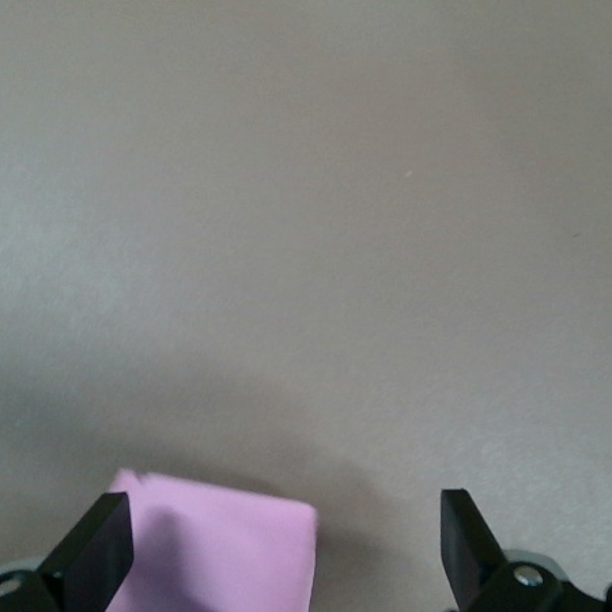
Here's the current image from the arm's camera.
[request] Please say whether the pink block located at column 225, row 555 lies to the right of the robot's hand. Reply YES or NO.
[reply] NO
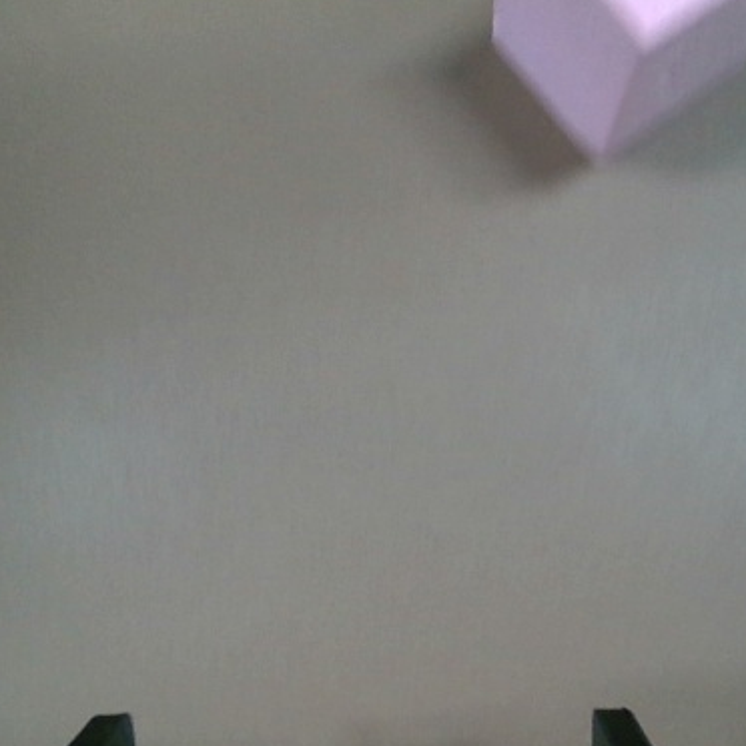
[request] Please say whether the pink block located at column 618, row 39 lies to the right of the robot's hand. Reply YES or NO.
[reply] YES
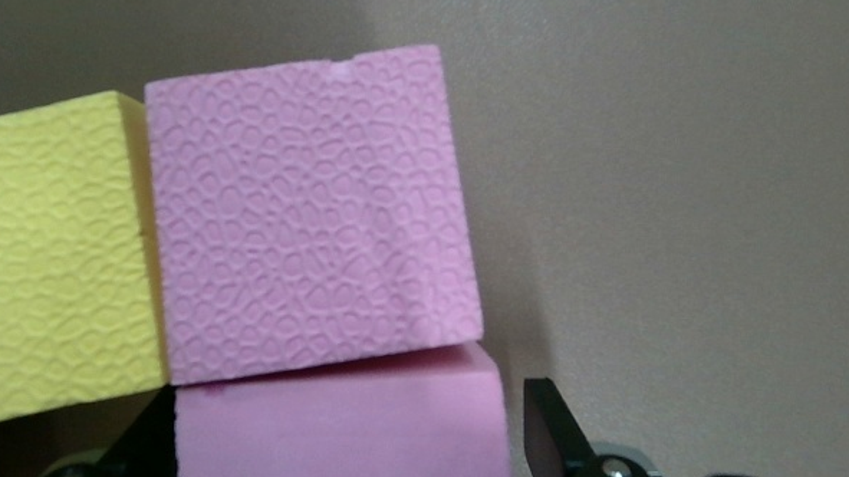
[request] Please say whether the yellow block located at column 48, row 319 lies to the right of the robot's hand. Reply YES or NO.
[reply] NO
